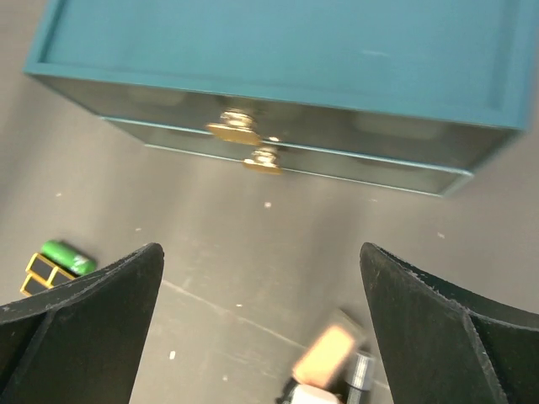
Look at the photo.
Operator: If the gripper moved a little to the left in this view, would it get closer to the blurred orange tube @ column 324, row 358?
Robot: No.
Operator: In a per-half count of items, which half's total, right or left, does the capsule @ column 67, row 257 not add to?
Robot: Right.
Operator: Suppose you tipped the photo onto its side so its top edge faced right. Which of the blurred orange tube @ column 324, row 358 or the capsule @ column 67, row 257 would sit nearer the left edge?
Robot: The blurred orange tube.
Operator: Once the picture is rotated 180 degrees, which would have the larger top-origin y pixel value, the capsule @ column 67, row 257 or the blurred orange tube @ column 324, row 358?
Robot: The capsule.
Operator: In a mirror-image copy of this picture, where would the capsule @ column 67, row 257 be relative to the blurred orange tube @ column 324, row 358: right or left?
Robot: Right.
